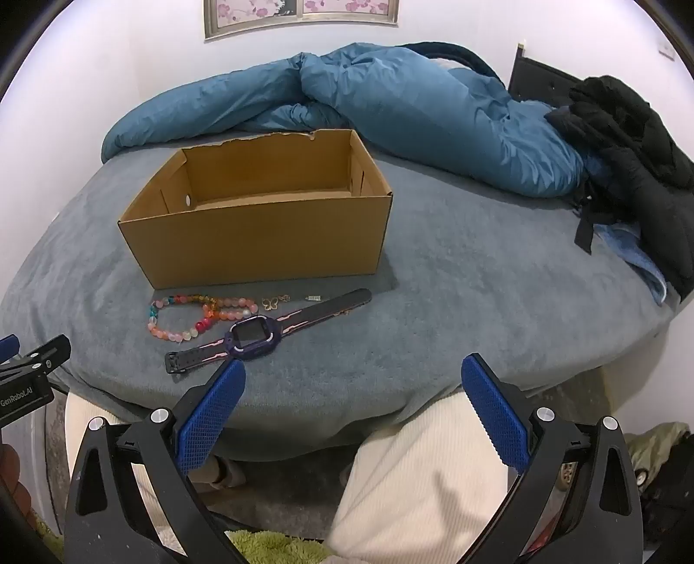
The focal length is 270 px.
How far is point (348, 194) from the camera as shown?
0.457 m

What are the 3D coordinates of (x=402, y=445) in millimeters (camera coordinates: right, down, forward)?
(53, 175, 252)

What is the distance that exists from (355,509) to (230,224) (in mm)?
311

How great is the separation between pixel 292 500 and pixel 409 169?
2.960ft

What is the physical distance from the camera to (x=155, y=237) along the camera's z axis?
21.5cm

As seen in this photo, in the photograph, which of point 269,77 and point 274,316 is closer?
point 274,316

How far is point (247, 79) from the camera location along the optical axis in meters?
0.550

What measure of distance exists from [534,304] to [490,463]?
24.5cm

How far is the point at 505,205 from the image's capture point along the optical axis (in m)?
0.495

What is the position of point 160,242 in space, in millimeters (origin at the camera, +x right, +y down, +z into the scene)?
(-201, -45, 221)

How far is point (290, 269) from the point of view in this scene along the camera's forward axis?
295 millimetres

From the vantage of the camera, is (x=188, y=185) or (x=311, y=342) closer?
(x=311, y=342)

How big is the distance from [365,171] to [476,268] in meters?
0.216

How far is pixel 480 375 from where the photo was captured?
3.46 inches

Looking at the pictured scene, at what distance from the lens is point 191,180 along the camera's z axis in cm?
36.8

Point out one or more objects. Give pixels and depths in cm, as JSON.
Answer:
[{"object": "cardboard box", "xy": [260, 237], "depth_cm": 24.8}, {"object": "watch", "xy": [254, 333], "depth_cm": 25.7}, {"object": "small charm", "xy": [272, 303], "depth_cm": 29.8}]

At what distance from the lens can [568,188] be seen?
1.645 ft
